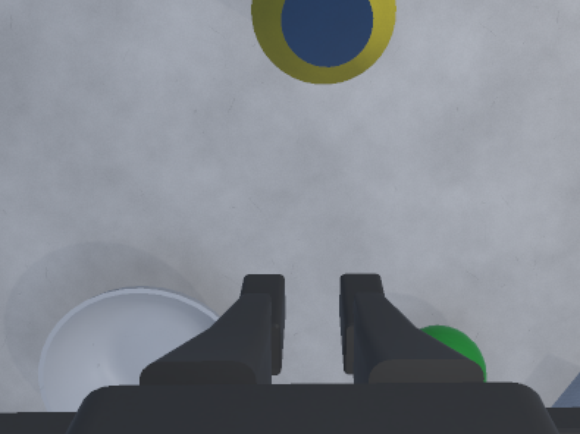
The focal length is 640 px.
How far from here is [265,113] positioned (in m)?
0.379

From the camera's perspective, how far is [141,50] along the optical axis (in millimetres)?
368

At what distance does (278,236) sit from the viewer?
40.7 centimetres

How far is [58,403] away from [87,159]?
6.09 inches

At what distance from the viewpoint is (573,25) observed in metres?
0.354

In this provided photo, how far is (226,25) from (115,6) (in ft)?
0.208

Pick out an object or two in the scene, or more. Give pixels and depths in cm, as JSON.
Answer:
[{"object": "bottle", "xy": [323, 10], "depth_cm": 20.2}]

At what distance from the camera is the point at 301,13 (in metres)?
0.202

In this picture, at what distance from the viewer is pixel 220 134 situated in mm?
384

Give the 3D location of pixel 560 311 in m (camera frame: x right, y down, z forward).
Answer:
(0.178, 0.062, 0.421)

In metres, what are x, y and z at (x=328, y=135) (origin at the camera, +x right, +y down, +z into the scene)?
(0.023, -0.049, 0.382)

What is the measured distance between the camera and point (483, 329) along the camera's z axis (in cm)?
42.7

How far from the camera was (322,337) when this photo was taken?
43.2 cm
